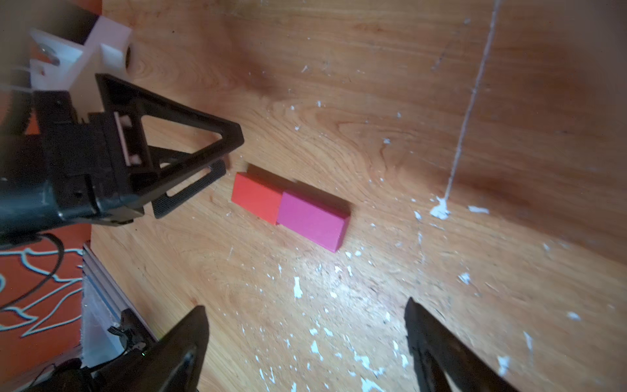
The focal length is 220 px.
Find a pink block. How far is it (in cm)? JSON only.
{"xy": [321, 223], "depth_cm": 18.2}
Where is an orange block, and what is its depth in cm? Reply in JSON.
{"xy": [258, 196], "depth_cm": 21.4}
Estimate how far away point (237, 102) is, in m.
0.24
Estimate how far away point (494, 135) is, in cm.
13.5
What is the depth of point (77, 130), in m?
0.12
